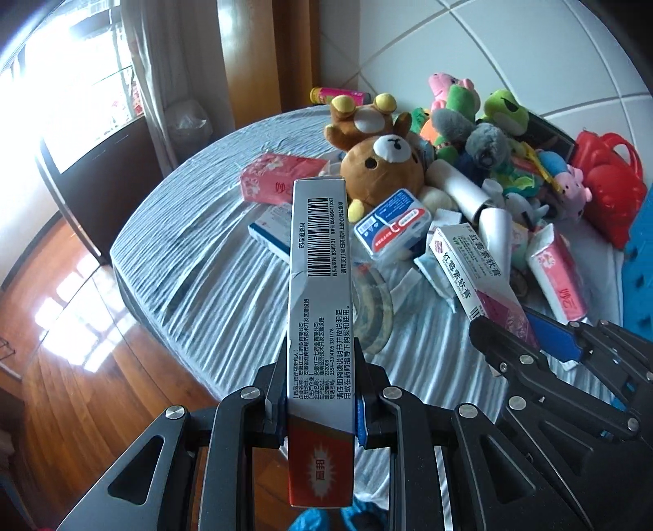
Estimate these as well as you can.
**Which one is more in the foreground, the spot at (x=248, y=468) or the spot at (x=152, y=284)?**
the spot at (x=248, y=468)

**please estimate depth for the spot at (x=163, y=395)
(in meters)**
about 0.862 meters

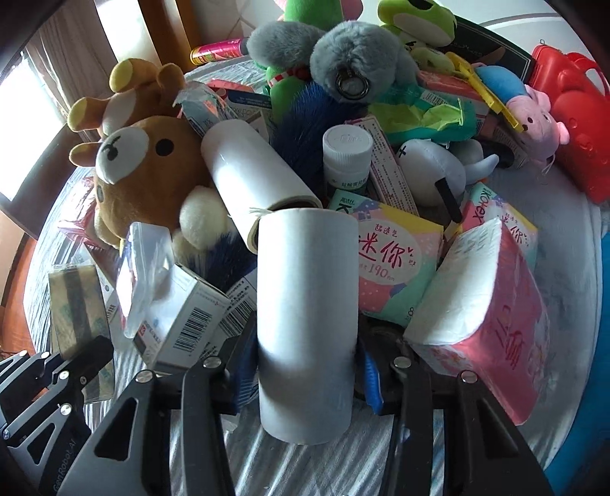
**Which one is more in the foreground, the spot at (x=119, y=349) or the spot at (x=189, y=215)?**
the spot at (x=189, y=215)

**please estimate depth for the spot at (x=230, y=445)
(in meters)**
about 0.126 meters

